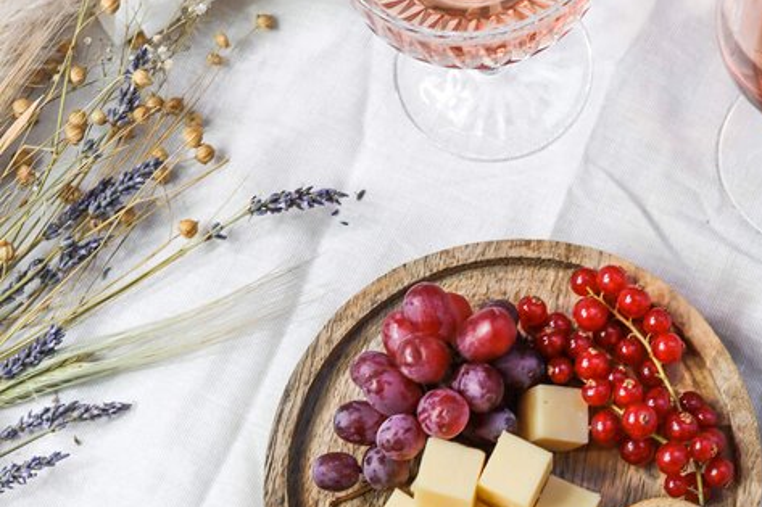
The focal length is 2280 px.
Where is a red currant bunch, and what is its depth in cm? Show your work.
Location: (632, 380)
Edge pixels: (569, 279), (716, 493)
Size in pixels = √((716 − 569)² + (493 − 279)²) = 260 px
Physical size ≈ 9.7 cm
Depth = focal length × physical size / size in pixels = 2280 × 9.7 / 260 = 85.1 cm
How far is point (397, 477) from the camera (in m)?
0.848
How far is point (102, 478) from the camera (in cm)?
89.7
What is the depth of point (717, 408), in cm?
86.0
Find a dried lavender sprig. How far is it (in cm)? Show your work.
Location: (105, 197)
Edge pixels: (45, 234), (161, 161)
Size in pixels = √((161 − 45)² + (234 − 161)²) = 137 px
Physical size ≈ 5.4 cm
Depth = focal length × physical size / size in pixels = 2280 × 5.4 / 137 = 89.9 cm
